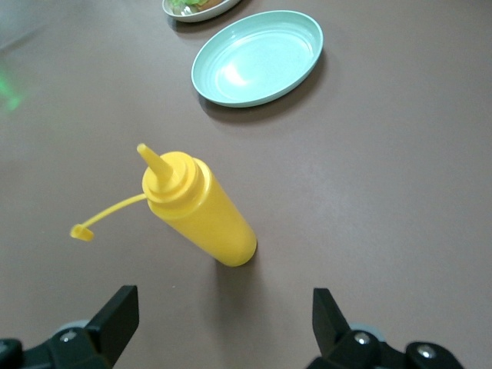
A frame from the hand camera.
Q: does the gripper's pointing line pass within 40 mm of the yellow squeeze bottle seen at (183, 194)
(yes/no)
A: No.
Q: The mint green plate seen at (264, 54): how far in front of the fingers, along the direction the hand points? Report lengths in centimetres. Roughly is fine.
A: 32
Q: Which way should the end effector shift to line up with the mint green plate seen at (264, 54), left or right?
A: right
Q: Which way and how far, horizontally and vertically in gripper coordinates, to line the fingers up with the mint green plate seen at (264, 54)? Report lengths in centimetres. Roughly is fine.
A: 4 right, 23 up
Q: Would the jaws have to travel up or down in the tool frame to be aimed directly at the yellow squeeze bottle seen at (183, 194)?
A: up
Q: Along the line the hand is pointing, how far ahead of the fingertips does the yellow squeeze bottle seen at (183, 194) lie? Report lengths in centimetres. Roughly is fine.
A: 2
